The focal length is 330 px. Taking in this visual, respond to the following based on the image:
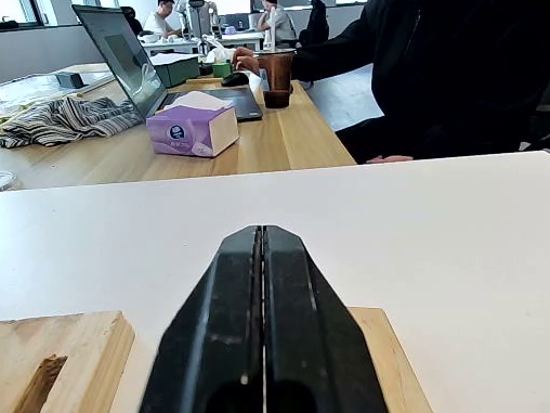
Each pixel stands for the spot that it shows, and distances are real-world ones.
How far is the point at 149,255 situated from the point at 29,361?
121 millimetres

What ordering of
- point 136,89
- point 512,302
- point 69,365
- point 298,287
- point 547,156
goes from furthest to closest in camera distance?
point 136,89 > point 547,156 > point 512,302 > point 69,365 > point 298,287

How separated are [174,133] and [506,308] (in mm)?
479

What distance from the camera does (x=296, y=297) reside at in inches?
2.47

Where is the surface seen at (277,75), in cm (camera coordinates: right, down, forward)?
(0.5, -33.7, 87.0)

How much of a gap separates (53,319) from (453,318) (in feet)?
0.833

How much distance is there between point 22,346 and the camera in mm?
180

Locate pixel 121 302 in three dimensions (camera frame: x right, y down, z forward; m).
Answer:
(-0.113, 0.071, 0.234)

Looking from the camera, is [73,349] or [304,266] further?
[73,349]

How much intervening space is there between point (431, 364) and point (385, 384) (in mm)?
45

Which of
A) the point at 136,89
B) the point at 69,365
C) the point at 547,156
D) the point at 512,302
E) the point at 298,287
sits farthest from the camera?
the point at 136,89

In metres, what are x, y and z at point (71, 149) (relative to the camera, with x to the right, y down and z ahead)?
(-0.386, -0.109, 0.614)

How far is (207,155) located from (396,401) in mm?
452

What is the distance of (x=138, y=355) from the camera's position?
19.3cm

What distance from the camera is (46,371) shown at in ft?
0.559

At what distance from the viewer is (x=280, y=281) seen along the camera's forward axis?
0.066 meters

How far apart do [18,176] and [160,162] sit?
0.728ft

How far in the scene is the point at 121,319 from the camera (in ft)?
0.649

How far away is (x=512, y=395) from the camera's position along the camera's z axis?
17.2cm

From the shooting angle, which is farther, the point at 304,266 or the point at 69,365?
the point at 69,365

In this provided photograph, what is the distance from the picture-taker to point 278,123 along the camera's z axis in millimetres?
741

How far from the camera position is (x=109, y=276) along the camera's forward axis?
26.1 cm
